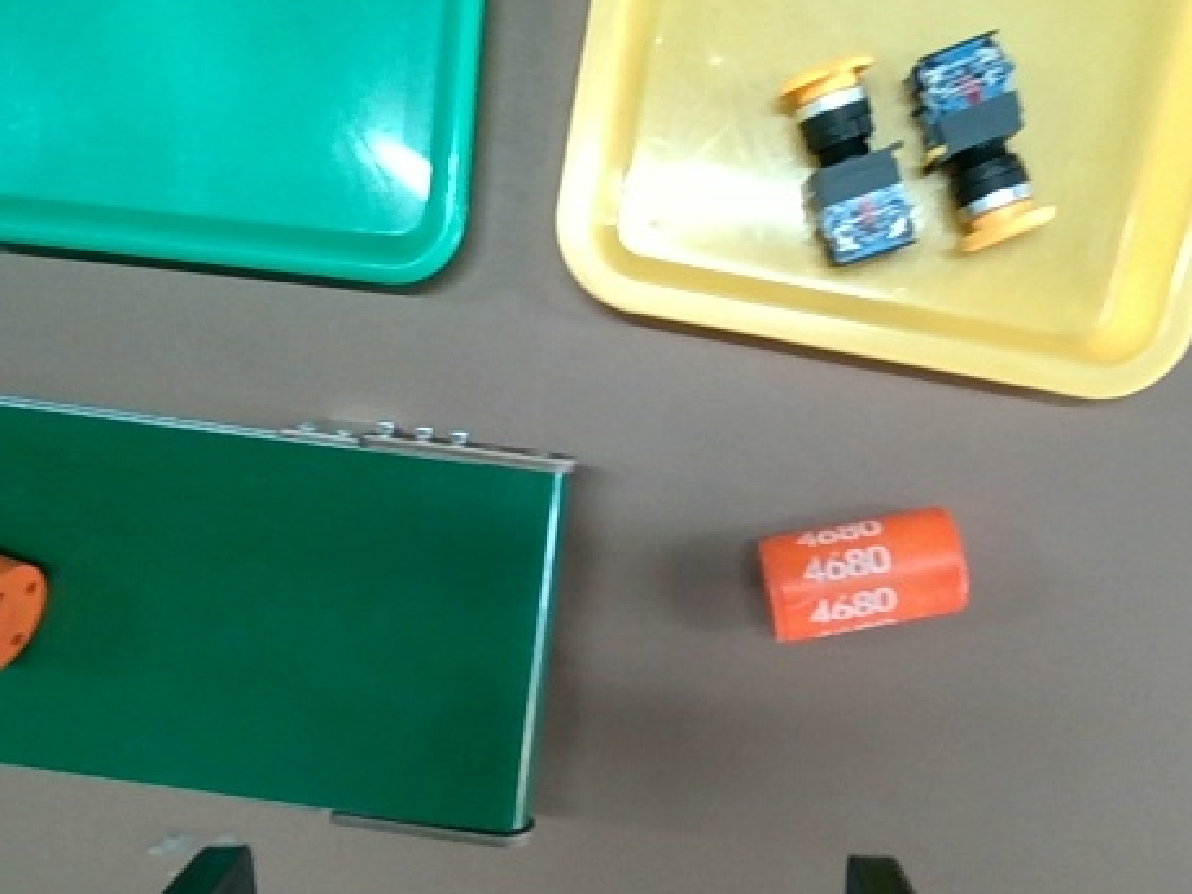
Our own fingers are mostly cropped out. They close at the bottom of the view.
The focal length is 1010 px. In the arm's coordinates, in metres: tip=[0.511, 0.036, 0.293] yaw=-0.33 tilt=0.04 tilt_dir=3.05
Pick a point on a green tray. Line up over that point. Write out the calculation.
Green tray: at (213, 76)
Going straight down, the gripper lands at: (623, 562)
Error right in the picture ≈ -0.174 m
Error up in the picture ≈ 0.216 m
Picture right, in the arm's axes = (cos(yaw), sin(yaw)) = (cos(-0.33), sin(-0.33)) = (0.946, -0.324)
Picture up, in the arm's axes = (-sin(yaw), cos(yaw)) = (0.324, 0.946)
Move = error right × picture right + error up × picture up = -0.174 × (0.946, -0.324) + 0.216 × (0.324, 0.946) = (-0.095, 0.261) m
Goal = tip + move = (0.511, 0.036) + (-0.095, 0.261) = (0.416, 0.297) m
Distance to move = √((-0.095)² + 0.261²) = 0.278 m
Lined up to begin with (within 0.02 m)? 0.278 ≥ 0.02, so no
